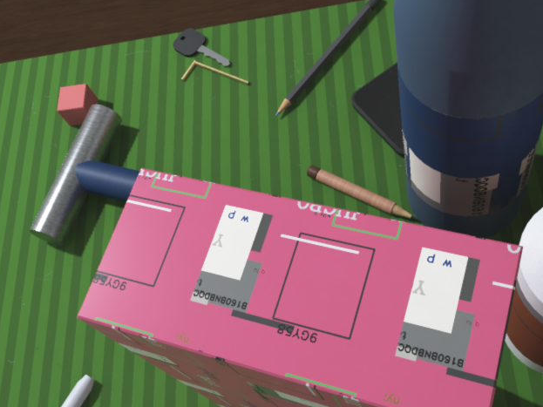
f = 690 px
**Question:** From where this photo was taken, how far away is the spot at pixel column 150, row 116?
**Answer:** ~55cm

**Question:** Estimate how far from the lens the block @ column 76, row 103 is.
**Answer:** ~54cm

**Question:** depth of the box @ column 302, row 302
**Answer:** ~23cm

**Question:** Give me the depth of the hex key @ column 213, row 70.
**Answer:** ~56cm

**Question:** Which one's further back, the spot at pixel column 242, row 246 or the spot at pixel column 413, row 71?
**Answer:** The spot at pixel column 413, row 71

